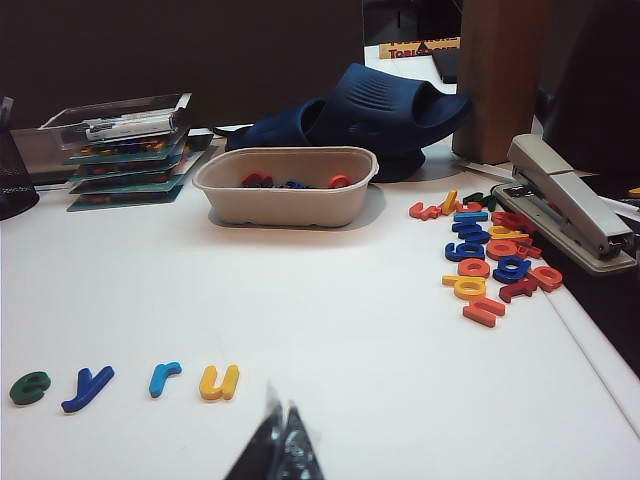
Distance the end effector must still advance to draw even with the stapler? 0.273 m
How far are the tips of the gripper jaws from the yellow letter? 0.219 m
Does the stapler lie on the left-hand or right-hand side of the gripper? right
